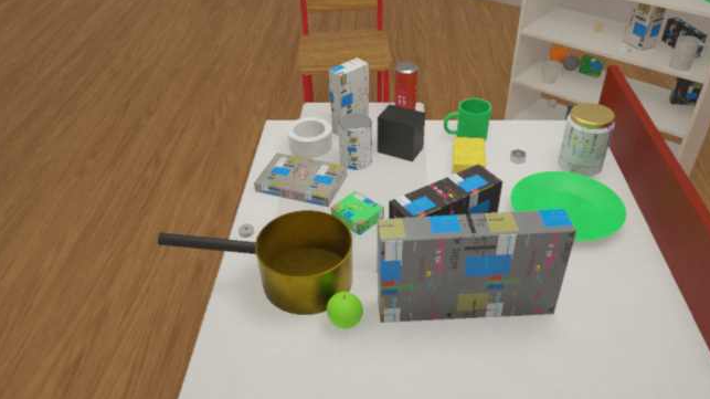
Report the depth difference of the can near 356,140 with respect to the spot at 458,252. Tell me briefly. The can near 356,140 is 0.37 metres farther back.
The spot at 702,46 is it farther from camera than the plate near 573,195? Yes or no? Yes
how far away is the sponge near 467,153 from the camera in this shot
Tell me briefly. I'd say 1.33 metres.
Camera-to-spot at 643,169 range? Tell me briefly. Roughly 1.21 metres from the viewpoint.
